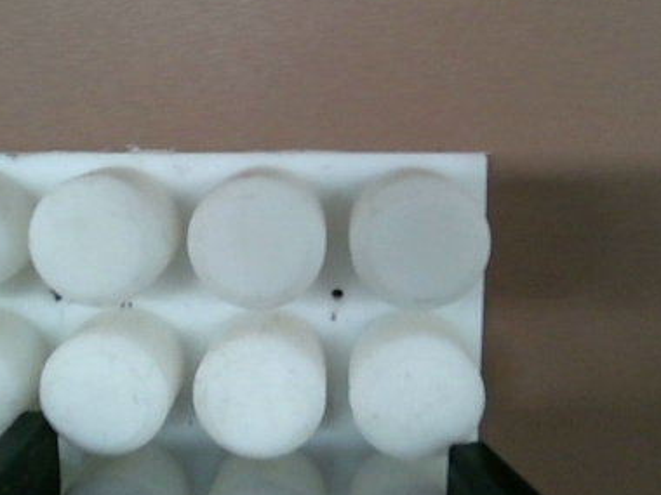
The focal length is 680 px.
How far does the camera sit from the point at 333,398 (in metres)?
0.144

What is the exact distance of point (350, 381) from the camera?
0.133m

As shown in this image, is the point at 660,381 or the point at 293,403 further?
the point at 660,381

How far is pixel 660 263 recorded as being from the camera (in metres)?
0.149

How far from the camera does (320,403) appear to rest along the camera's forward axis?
13.2 cm

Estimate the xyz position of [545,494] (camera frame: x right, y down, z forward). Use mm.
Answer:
(50, 57, 162)

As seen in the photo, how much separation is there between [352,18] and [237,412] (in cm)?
8.4

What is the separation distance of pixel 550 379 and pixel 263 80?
0.305 feet

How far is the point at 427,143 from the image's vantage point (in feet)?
0.479

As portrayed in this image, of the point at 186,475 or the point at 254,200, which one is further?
the point at 186,475

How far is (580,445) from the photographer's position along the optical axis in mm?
159

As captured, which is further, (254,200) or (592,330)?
(592,330)

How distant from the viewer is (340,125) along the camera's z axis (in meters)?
0.146

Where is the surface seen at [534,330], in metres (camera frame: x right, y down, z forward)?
(0.046, 0.018, 0.154)

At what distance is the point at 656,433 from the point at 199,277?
0.109 m

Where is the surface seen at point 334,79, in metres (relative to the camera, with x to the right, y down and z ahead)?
(0.001, -0.037, 0.144)

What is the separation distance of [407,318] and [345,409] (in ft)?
0.081

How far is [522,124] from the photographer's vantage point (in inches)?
5.66

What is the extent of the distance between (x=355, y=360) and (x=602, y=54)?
82mm

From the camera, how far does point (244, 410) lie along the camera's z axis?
0.129 metres

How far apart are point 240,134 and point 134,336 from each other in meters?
0.049
